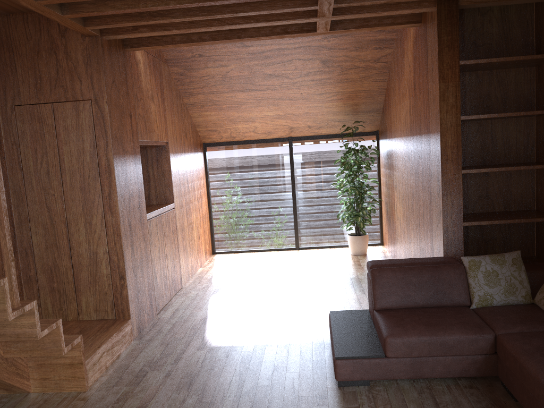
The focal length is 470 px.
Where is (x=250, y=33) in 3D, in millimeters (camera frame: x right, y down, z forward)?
(-234, -1381, 3760)

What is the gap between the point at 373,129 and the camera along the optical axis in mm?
6262

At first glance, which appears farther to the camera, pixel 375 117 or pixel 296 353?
pixel 375 117

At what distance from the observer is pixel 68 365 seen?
2884 mm

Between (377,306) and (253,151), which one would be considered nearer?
(377,306)

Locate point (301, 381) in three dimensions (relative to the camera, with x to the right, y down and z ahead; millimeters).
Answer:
(131, 1052, 2842)

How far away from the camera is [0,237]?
2287 mm

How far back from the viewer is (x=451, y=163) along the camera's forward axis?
3.35 meters

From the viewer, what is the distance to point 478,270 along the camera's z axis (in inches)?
121

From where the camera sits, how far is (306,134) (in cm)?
633

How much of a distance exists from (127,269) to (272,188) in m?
3.15

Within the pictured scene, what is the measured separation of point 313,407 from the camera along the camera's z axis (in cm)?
254

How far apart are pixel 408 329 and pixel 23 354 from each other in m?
2.20

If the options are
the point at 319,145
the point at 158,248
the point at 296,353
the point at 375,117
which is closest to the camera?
the point at 296,353

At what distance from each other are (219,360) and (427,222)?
197 cm

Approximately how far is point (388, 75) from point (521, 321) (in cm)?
333

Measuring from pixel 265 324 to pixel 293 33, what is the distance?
2.34 meters

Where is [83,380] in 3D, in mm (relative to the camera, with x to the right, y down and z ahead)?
(-1206, 1064, 2890)

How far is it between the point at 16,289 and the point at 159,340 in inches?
58.4

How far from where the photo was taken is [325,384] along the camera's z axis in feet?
9.11

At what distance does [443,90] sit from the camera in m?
3.29

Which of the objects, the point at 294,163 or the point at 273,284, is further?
the point at 294,163

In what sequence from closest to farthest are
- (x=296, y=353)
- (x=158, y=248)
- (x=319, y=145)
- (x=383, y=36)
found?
(x=296, y=353), (x=158, y=248), (x=383, y=36), (x=319, y=145)
